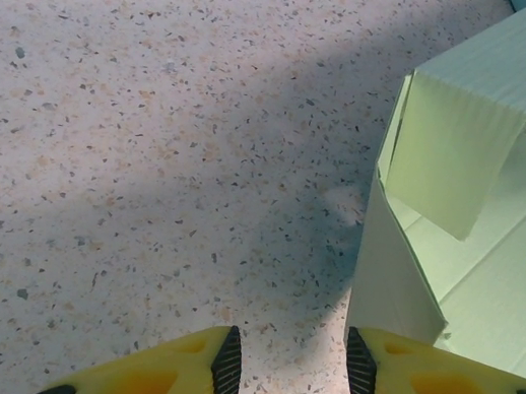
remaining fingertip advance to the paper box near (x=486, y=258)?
11.3 cm.
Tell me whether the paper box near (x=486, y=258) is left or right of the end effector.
Right.
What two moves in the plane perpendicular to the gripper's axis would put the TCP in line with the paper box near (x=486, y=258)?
Right: 10.5 cm, then down: 5.2 cm.
